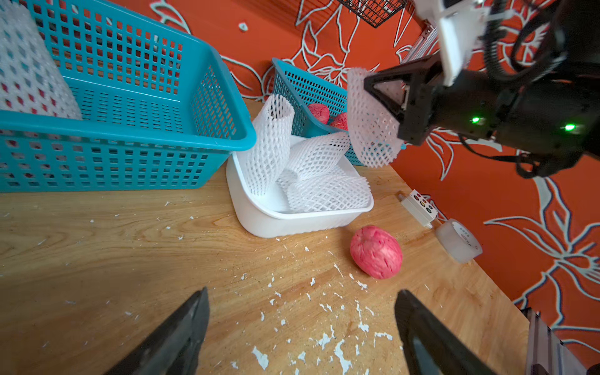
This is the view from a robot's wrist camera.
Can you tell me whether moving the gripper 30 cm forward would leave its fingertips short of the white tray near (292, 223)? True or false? False
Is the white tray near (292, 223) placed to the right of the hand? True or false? False
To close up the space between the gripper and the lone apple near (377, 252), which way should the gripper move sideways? Right
